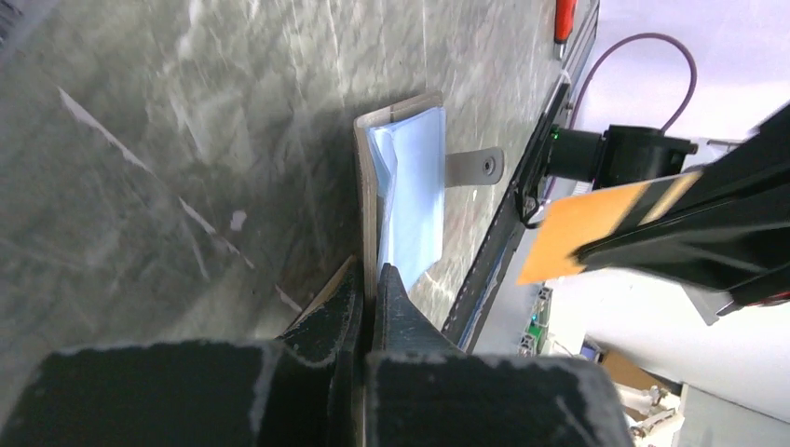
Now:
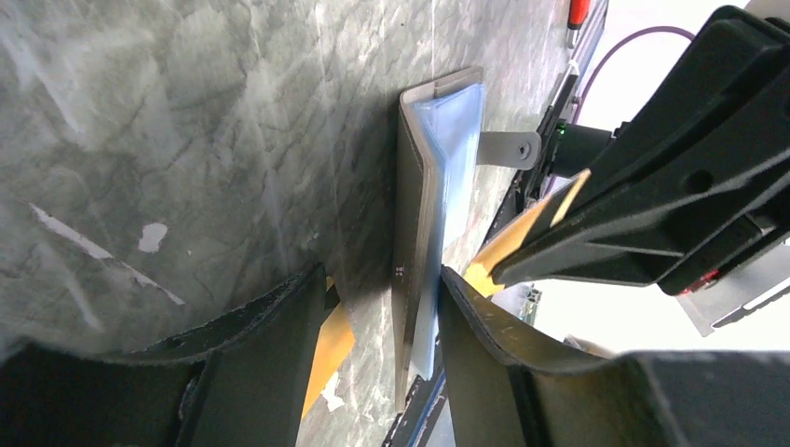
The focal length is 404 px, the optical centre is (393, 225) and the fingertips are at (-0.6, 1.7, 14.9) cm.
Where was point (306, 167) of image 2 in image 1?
[333, 173]
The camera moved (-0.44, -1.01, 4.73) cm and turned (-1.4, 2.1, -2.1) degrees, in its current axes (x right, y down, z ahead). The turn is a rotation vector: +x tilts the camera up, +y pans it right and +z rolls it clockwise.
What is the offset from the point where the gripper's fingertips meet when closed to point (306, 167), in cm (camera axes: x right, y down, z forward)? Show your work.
Same point in image 1: (333, 173)
Lens distortion: small, but the parallax is too slight for a reliable depth
Depth ~ 13.1 cm
Right of the camera = (x - centre x) * depth / focal length = (306 - 393) * 13.1 / 404 = -2.8 cm
Down from the camera = (y - centre y) * depth / focal length = (167 - 225) * 13.1 / 404 = -1.9 cm
From the fingertips = (right, down, depth) - fingertips = (-2.8, -1.9, 13.1) - (-0.6, 1.7, 14.9) = (-2.2, -3.6, -1.8) cm
Between the fingers? no
